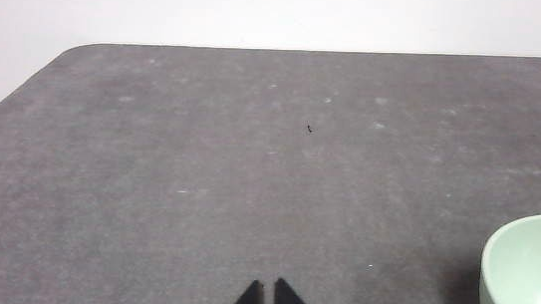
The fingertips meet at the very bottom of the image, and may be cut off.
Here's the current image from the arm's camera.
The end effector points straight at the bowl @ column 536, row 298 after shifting sixteen centimetres right and nine centimetres down.
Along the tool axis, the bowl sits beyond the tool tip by thirteen centimetres.
